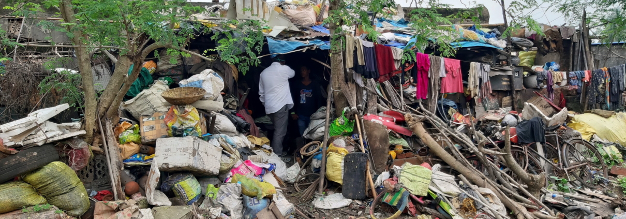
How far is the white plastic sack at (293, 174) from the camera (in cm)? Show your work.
Edge pixels: (296, 162), (288, 182)
Real span ≈ 39.2 cm
Span in pixels = sqrt((296 - 288)^2 + (182 - 162)^2) = 22 px
Focal length ≈ 400 px
Depth = focal length * real span / span in pixels = 400 * 39.2 / 22 = 712.7 cm
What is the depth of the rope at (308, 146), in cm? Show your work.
Edge pixels: (301, 155), (321, 142)
Real span ≈ 42.8 cm
Span in pixels = sqrt((321 - 301)^2 + (155 - 142)^2) = 24 px
Depth = focal length * real span / span in pixels = 400 * 42.8 / 24 = 713.3 cm
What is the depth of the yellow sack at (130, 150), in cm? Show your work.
Edge pixels: (119, 151), (140, 145)
Real span ≈ 31.2 cm
Span in pixels = sqrt((140 - 119)^2 + (151 - 145)^2) = 22 px
Depth = focal length * real span / span in pixels = 400 * 31.2 / 22 = 567.3 cm
